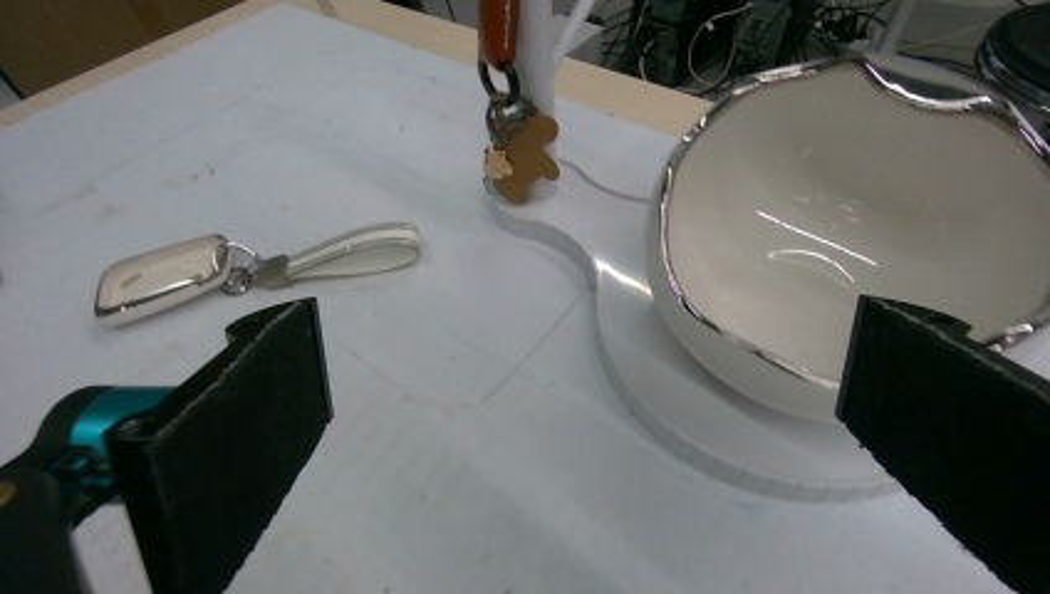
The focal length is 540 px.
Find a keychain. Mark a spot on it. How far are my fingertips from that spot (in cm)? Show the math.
Where the fingertips would meet: at (567, 327), depth ≈ 11.2 cm
Keychain: at (169, 275), depth ≈ 28.5 cm
Forward = object depth - fingertip depth = 28.5 - 11.2 = 17.3 cm
Right of the fingertips ≈ -19.8 cm
Down from the fingertips ≈ -1.7 cm
Total distance = sqrt(forward^2 + right^2 + down^2) = sqrt(17.3^2 + (-19.8)^2 + (-1.7)^2) = 26.3 cm
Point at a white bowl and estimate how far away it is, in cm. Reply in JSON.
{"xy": [858, 181], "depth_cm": 21.8}
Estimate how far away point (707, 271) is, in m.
0.230
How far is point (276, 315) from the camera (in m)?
0.080
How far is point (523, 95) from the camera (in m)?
0.254
